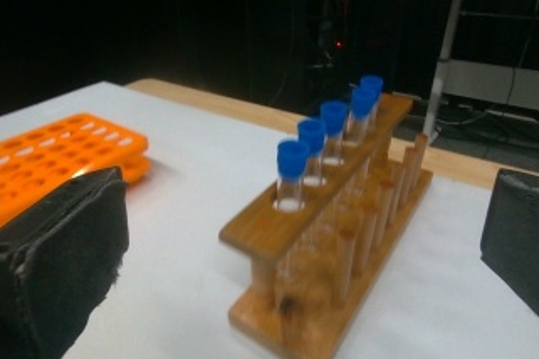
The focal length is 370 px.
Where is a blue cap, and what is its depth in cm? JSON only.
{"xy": [293, 148], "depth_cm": 19.6}
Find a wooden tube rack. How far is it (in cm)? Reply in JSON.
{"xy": [294, 312], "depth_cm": 23.1}
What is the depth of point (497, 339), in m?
0.225
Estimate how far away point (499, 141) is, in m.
1.684
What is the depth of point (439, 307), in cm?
24.6
